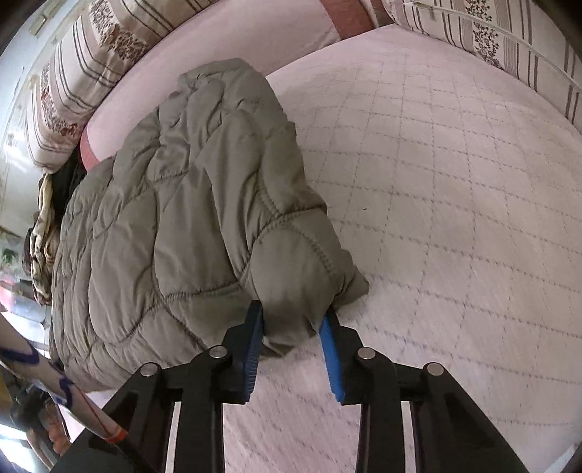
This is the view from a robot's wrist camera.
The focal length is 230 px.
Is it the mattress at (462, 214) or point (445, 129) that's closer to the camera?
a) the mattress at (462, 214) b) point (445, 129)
a
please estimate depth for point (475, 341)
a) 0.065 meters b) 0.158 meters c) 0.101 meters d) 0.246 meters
c
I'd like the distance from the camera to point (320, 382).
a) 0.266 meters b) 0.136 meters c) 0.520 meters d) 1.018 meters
b
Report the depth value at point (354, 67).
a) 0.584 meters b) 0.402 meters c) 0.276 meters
c
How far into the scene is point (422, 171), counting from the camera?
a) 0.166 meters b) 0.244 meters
a
